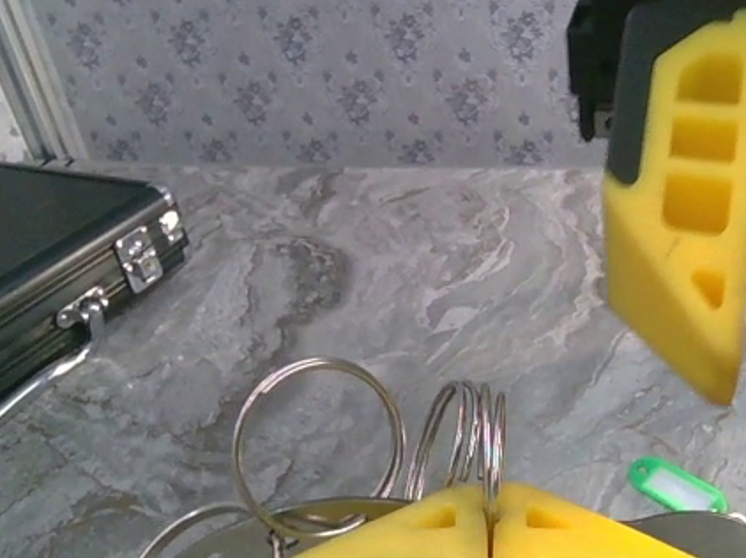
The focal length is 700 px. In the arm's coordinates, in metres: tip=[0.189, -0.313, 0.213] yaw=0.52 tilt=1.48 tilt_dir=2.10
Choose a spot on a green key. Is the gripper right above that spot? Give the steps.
Green key: pixel (674, 484)
Where the gripper would land: below the image
Gap right in the image ≈ 0.079 m
Gap up in the image ≈ 0.172 m
Image right, in the arm's axes = (cos(yaw), sin(yaw)) = (cos(0.52), sin(0.52)) = (0.868, 0.497)
Image up, in the arm's axes = (-sin(yaw), cos(yaw)) = (-0.497, 0.868)
Move = gap right × image right + gap up × image up = 0.079 × (0.868, 0.497) + 0.172 × (-0.497, 0.868) = (-0.017, 0.189) m
Target = tip + move = (0.189, -0.313) + (-0.017, 0.189) = (0.172, -0.124) m
Length of the move = √((-0.017)² + 0.189²) = 0.190 m
Lined up (within 0.02 m)? 0.190 ≥ 0.02, so no
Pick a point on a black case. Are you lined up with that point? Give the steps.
Black case: pixel (7, 283)
Where the gripper would land: below the image
Gap right in the image ≈ -0.282 m
Gap up in the image ≈ 0.266 m
Image right, in the arm's axes = (cos(yaw), sin(yaw)) = (cos(0.52), sin(0.52)) = (0.868, 0.497)
Image up, in the arm's axes = (-sin(yaw), cos(yaw)) = (-0.497, 0.868)
Move = gap right × image right + gap up × image up = -0.282 × (0.868, 0.497) + 0.266 × (-0.497, 0.868) = (-0.377, 0.091) m
Target = tip + move = (0.189, -0.313) + (-0.377, 0.091) = (-0.188, -0.222) m
Length of the move = √((-0.377)² + 0.091²) = 0.388 m
Lined up (within 0.02 m)? 0.388 ≥ 0.02, so no
